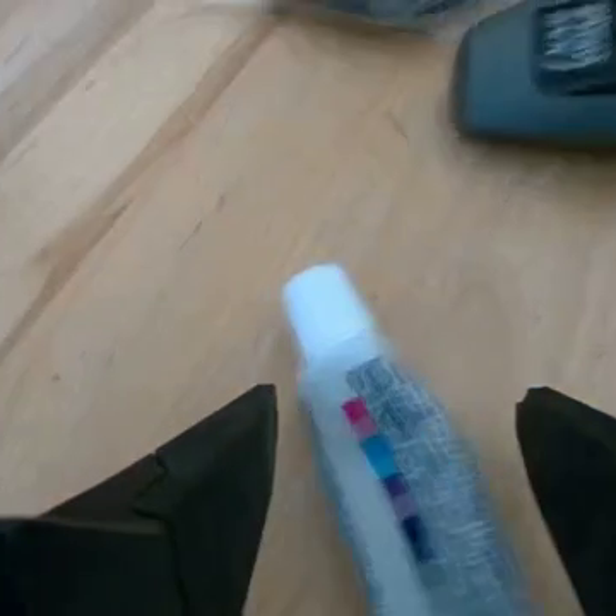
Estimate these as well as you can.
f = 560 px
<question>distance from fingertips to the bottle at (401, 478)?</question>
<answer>0.013 m</answer>
